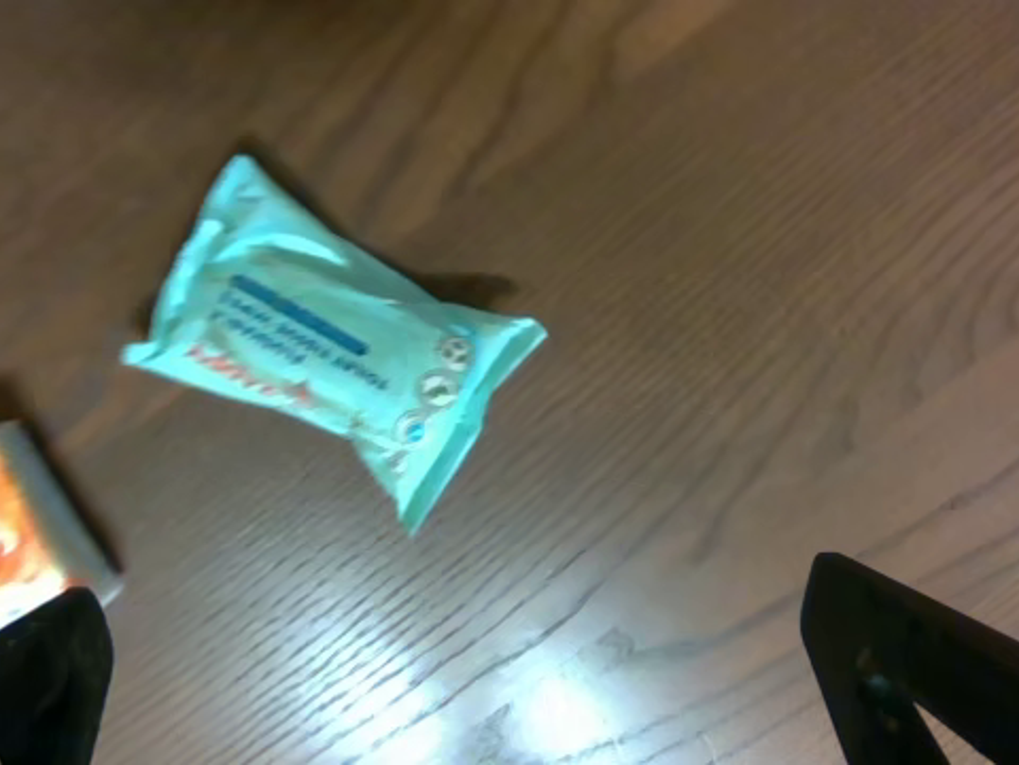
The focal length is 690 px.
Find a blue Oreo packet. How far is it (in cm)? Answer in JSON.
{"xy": [298, 330], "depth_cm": 22.7}
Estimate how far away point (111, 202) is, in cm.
24.5
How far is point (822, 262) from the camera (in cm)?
27.8
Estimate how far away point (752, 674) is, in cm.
29.8
